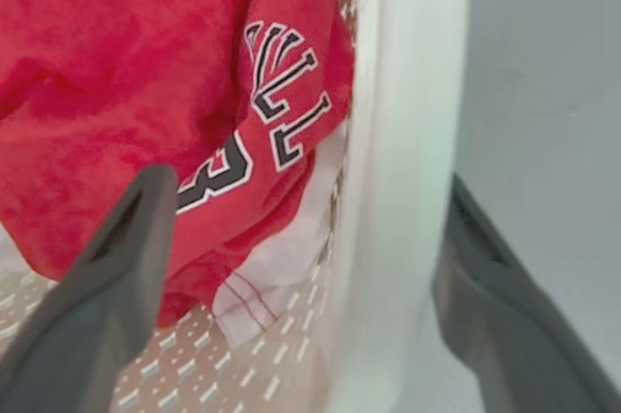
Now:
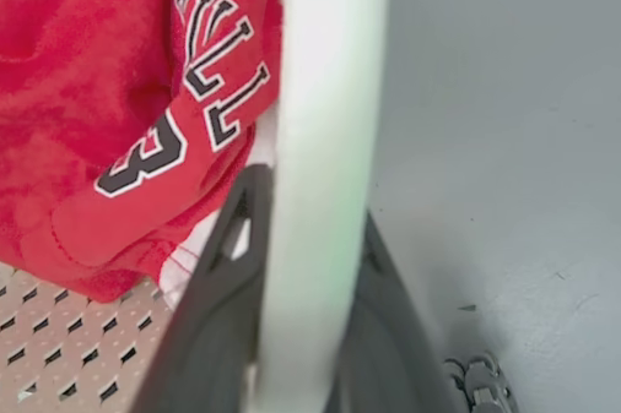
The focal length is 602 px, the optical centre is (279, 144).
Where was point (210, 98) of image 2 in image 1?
moved
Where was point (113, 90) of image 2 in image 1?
moved
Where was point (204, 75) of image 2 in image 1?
moved
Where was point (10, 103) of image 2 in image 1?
moved
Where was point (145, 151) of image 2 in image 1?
moved
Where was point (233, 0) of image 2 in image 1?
moved
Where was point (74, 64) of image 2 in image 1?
moved
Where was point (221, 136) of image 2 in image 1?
moved
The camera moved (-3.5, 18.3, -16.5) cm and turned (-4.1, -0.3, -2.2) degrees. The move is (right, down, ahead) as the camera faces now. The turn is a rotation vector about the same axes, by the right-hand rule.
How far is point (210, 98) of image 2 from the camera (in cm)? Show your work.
Match in image 1: it moved, so can't triangulate
Estimated depth ≈ 15.3 cm
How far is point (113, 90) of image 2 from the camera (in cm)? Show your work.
Match in image 1: it moved, so can't triangulate
Estimated depth ≈ 17.7 cm
